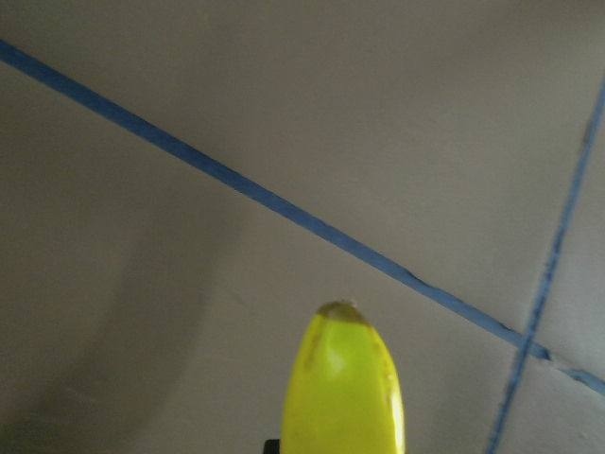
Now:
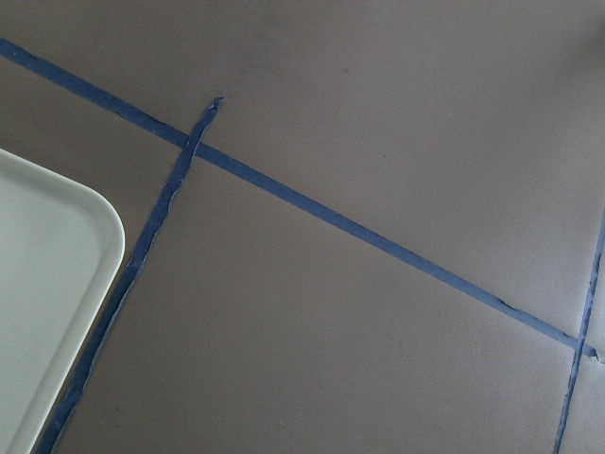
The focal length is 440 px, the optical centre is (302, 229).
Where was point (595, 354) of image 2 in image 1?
[547, 356]
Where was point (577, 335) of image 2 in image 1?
[521, 329]
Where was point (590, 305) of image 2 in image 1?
[543, 293]
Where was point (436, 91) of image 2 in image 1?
[332, 2]
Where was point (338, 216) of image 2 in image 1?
[172, 143]
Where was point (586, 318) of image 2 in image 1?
[537, 309]
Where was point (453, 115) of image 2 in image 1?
[355, 35]
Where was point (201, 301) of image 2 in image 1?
out of view
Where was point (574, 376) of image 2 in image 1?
[513, 382]
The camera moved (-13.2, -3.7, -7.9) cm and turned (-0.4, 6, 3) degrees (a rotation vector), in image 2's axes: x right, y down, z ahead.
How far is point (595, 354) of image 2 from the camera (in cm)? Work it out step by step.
Same point in image 1: (547, 356)
Lens distortion: small
With the camera's turn undone = (547, 356) rotated by (0.4, -6, -3) degrees = (495, 335)
Disparity in x = 495 - 595 = -100 px
Pixels from centre = 495 - 302 = 193 px
Depth = (focal length * move right - pixels from centre * move ahead) / disparity = (440 * (-13.2) - 193 * (-7.9)) / (-100) = (-5808 - (-1524.7)) / (-100) = -4283.3 / (-100) = 42.8 cm
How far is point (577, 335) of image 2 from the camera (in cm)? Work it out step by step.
Same point in image 1: (521, 329)
Lens distortion: small
With the camera's turn undone = (521, 329) rotated by (0.4, -6, -3) degrees = (470, 311)
Disparity in x = 470 - 577 = -107 px
Pixels from centre = 470 - 302 = 168 px
Depth = (focal length * move right - pixels from centre * move ahead) / disparity = (440 * (-13.2) - 168 * (-7.9)) / (-107) = (-5808 - (-1327.2)) / (-107) = -4480.8 / (-107) = 41.9 cm
